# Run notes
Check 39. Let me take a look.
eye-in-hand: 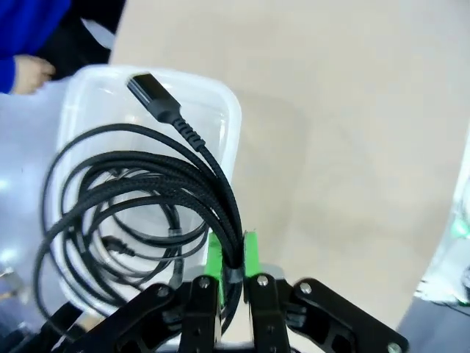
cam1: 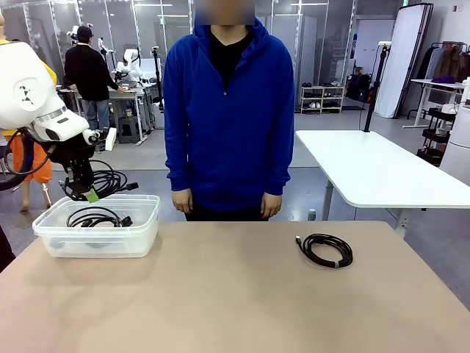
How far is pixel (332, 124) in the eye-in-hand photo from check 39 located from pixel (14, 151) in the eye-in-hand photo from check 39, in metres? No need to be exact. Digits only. 2.04
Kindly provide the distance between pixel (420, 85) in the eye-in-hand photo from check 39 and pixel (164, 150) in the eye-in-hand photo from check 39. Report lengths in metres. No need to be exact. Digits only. 0.40
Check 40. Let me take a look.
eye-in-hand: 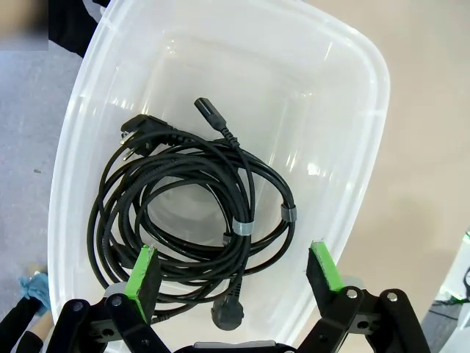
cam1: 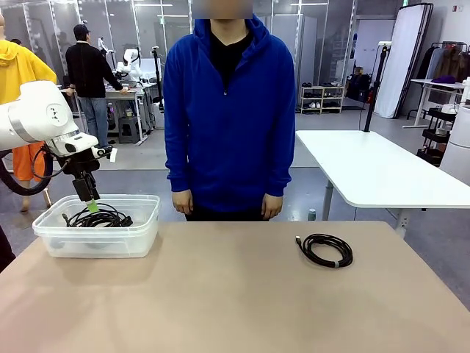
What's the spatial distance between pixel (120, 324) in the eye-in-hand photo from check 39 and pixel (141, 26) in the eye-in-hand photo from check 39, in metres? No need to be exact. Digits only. 0.41
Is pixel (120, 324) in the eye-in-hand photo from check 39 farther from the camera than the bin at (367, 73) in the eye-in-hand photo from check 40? No.
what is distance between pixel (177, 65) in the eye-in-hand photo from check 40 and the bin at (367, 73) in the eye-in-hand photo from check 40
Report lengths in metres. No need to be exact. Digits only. 0.18
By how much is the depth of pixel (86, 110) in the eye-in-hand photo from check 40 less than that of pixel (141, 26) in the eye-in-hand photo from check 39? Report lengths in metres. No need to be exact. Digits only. 0.19
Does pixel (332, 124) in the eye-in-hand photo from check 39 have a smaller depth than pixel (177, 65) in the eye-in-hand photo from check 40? No.
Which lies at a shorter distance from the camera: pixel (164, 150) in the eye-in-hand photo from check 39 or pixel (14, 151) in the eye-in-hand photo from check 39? pixel (164, 150) in the eye-in-hand photo from check 39
